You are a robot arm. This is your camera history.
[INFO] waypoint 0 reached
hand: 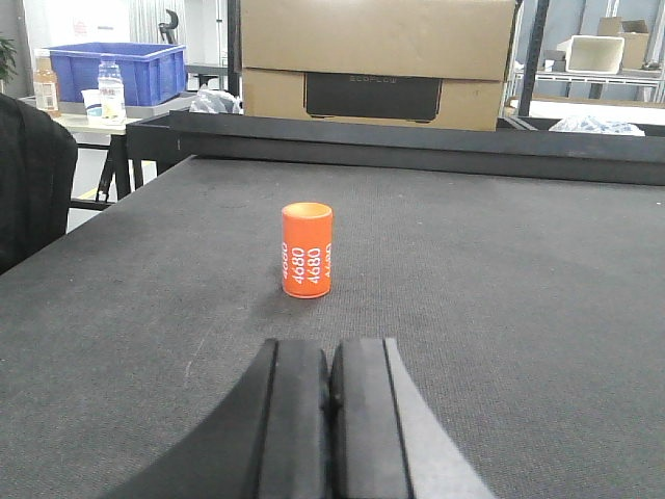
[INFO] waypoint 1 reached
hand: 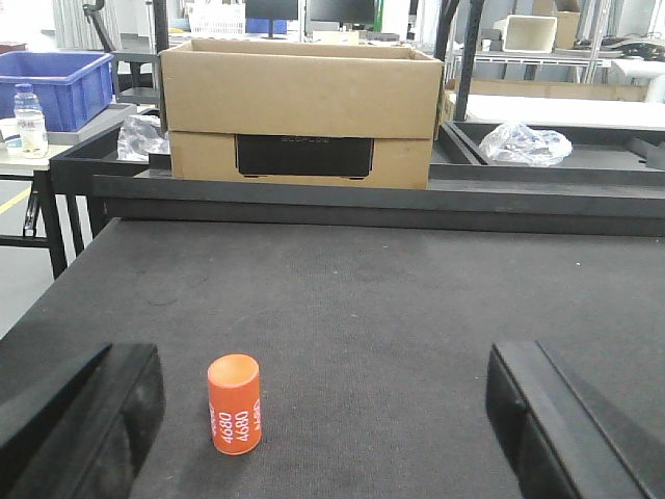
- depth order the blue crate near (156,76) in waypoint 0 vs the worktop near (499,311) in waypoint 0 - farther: The blue crate.
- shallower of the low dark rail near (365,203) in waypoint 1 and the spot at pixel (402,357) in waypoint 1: The spot at pixel (402,357) in waypoint 1.
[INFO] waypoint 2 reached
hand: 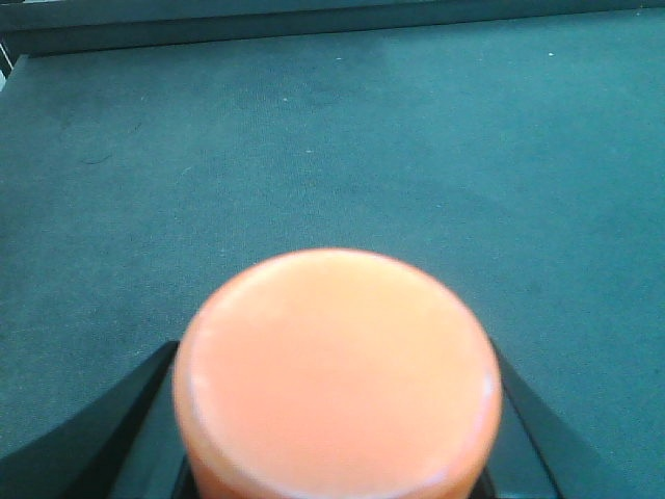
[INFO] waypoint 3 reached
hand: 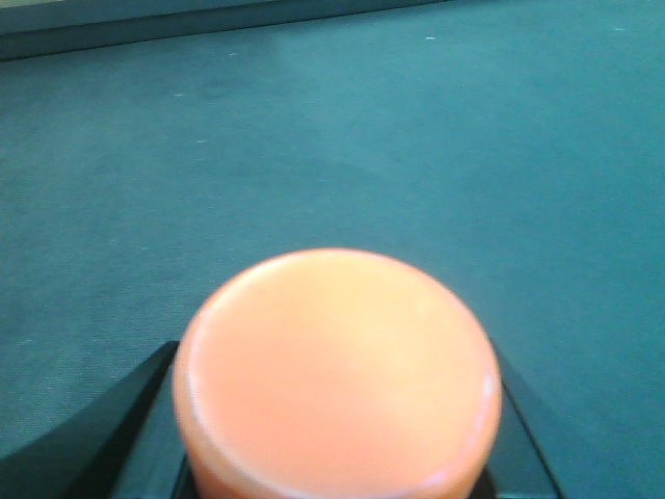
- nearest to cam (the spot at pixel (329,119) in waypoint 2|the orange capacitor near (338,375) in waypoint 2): The orange capacitor near (338,375) in waypoint 2.
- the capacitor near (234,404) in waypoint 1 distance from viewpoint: 17.0 inches.
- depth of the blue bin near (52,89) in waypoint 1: 52.8 inches.
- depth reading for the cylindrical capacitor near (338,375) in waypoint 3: 3.1 inches.
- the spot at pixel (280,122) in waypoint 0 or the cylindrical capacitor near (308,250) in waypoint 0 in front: The cylindrical capacitor near (308,250) in waypoint 0.
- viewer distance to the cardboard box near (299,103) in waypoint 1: 33.3 inches.
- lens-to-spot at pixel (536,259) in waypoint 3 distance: 19.7 inches.
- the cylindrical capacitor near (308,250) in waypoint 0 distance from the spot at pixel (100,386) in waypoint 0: 7.4 inches.
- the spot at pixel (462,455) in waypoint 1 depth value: 18.5 inches.
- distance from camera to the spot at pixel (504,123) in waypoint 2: 25.3 inches.
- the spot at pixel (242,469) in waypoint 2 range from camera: 2.6 inches.
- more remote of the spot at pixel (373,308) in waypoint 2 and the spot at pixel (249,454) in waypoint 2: The spot at pixel (373,308) in waypoint 2.
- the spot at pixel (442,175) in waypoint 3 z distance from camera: 23.5 inches.
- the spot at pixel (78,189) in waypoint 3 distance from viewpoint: 23.4 inches.
